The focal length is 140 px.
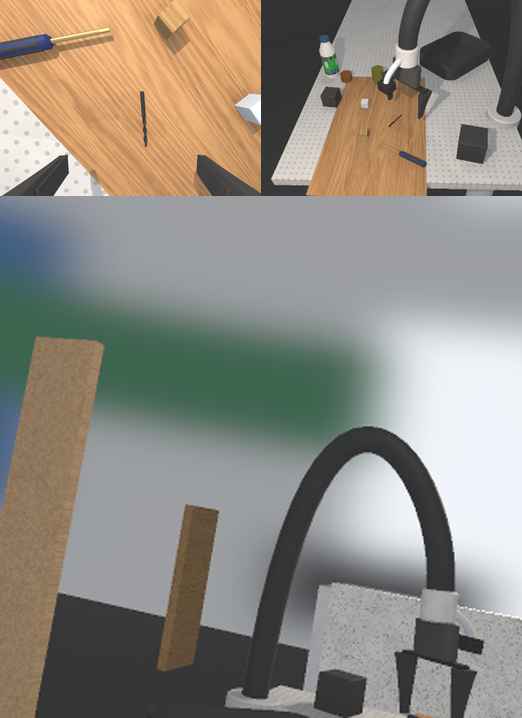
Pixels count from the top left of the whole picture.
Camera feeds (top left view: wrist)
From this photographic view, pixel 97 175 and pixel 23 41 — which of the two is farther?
pixel 97 175

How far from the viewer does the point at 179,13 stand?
0.405 ft

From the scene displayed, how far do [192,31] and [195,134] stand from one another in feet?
0.366

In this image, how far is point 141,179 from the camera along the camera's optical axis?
0.532 feet

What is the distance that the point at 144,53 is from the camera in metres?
0.146

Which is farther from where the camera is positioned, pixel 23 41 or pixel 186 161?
pixel 186 161

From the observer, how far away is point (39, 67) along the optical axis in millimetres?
144

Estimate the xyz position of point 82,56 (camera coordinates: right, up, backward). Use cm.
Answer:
(-4.9, 4.2, -14.4)

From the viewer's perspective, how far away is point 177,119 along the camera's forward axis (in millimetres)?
156

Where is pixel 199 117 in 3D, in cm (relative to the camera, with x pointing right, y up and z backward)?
(7.7, -2.1, -15.6)

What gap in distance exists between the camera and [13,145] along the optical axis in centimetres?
15.3

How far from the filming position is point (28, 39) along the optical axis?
12.8cm

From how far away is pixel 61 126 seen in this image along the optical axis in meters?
0.152

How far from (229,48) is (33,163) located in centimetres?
24.5

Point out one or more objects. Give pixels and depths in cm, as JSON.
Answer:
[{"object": "block", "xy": [171, 19], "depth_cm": 12.4}, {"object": "screwdriver", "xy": [40, 43], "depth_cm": 12.8}]

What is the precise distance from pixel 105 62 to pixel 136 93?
1.81 inches

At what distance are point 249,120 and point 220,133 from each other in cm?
3.2

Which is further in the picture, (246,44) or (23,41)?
(246,44)
